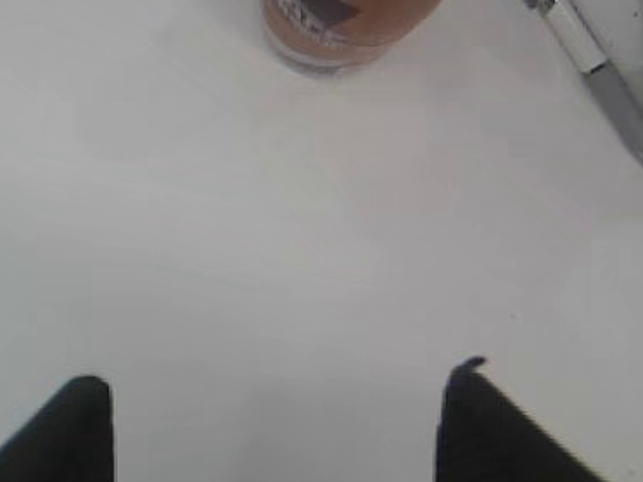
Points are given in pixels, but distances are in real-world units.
The straight-line distance between the spot at pixel x=491, y=339 and the spot at pixel x=515, y=380 is 0.8 inches.
In camera coordinates, the spot at pixel x=515, y=380 has a depth of 14.4 inches.
By my estimate, the spot at pixel x=557, y=113 is 14.5 inches from the camera.
